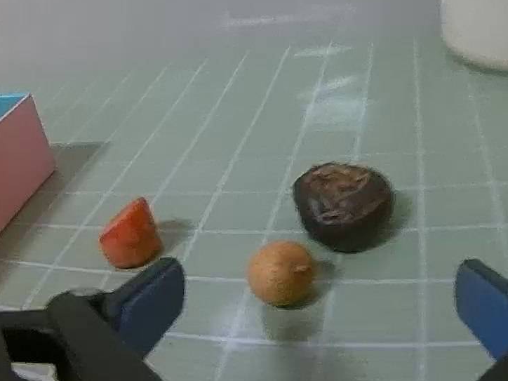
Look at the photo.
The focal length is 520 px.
### Horizontally speaking, does the dark wrinkled fruit at 343,207 need to move left or right to be in the middle of the image?
(A) right
(B) left
B

### Is the small tan round fruit at 282,273 slimmer than 50 mm?
(A) No
(B) Yes
B

### Select up or down. In the frame, which way is the small tan round fruit at 282,273 from the dark wrinkled fruit at 343,207?
(A) up
(B) down
B

